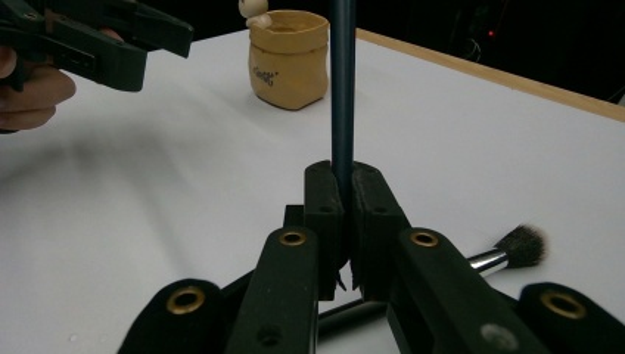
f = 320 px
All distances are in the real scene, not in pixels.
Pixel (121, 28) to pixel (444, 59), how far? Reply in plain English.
42.8 cm or so.
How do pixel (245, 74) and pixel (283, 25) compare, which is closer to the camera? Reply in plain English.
That would be pixel (283, 25).
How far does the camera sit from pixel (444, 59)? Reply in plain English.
Roughly 48.0 cm from the viewpoint.
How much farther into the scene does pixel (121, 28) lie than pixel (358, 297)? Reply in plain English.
4.8 cm farther.
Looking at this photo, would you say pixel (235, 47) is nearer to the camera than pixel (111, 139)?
No.
